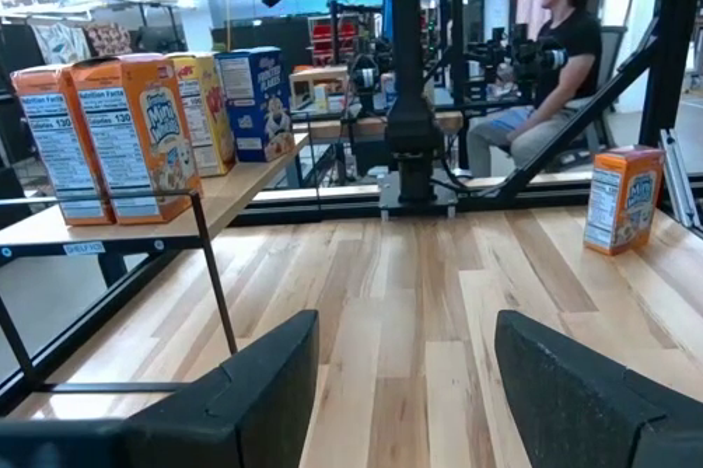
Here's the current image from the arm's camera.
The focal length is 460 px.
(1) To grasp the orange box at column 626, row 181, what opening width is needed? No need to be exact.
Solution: ~79mm
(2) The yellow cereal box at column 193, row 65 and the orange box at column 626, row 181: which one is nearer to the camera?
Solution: The yellow cereal box
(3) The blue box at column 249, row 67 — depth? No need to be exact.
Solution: ~495mm
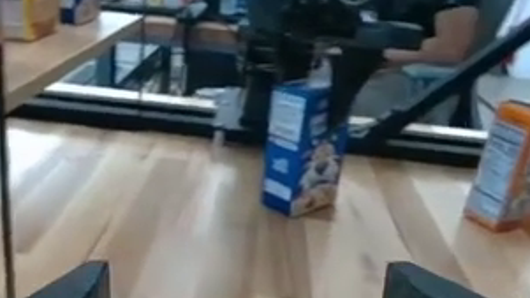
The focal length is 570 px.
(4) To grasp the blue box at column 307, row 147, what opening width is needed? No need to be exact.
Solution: ~77mm
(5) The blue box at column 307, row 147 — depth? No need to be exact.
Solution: ~527mm
